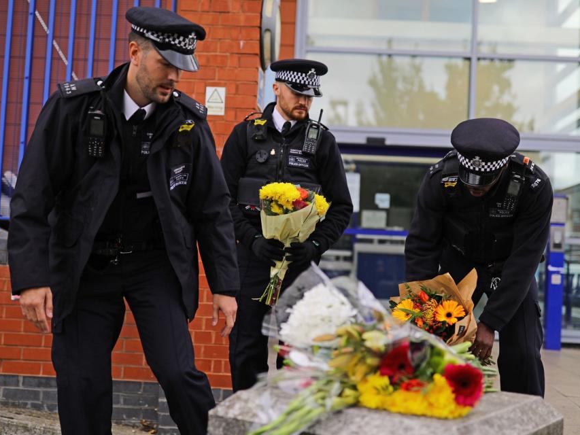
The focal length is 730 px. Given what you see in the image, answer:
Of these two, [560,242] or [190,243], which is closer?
[190,243]

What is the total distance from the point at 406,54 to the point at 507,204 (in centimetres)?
559

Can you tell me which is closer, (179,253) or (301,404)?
(301,404)

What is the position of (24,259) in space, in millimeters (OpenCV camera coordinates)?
(-1058, 166, 2906)

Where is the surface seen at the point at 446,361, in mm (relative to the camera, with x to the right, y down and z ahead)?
(456, 421, 2127)

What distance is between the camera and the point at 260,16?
192 inches

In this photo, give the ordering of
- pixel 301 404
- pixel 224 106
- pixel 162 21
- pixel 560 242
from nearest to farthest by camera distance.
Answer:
pixel 301 404
pixel 162 21
pixel 224 106
pixel 560 242

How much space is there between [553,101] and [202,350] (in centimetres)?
614

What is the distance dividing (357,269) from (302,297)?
6895 millimetres

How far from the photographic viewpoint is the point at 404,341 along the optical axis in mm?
2043

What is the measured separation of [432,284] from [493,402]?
1.14 m

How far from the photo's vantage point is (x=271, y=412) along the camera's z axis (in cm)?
200

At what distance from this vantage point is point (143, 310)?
3187mm

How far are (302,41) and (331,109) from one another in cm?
90

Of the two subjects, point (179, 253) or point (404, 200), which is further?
point (404, 200)

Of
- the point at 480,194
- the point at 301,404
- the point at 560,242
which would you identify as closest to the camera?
the point at 301,404

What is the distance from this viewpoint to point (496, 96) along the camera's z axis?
8954 mm

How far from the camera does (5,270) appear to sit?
16.0ft

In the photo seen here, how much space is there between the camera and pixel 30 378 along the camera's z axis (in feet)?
15.9

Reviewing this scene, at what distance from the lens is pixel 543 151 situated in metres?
8.95

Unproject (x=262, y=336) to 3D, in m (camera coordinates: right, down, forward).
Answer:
(-0.16, 0.67, 4.11)

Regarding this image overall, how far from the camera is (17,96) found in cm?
510

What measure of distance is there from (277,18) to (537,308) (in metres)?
2.97
